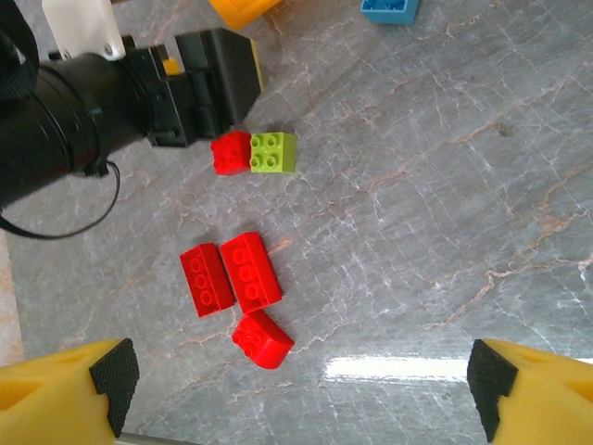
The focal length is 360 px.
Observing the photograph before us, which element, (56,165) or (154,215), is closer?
(56,165)

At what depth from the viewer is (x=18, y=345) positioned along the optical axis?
2.004 feet

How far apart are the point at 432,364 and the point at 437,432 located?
0.049m

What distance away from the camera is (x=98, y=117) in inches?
7.71

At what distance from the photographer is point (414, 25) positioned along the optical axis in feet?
0.813

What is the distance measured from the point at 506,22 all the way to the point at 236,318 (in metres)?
0.312

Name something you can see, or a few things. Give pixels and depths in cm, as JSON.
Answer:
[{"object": "green lego", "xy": [273, 151], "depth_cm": 29.2}, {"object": "red lego", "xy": [230, 153], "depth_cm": 31.4}]

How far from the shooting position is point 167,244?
394 mm

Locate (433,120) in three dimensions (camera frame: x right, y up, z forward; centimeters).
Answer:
(9.0, 6.7, 24.5)

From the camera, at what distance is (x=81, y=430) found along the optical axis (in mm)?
72

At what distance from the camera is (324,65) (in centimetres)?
28.5

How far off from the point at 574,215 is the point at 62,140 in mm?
283

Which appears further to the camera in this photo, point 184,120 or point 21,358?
point 21,358

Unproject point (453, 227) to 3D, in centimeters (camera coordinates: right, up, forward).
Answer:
(10.3, -0.5, 24.2)

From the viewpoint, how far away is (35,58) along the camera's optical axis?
164 millimetres

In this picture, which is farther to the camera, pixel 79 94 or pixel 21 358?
pixel 21 358

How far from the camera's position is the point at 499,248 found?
0.748 feet

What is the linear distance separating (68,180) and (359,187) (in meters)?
0.429
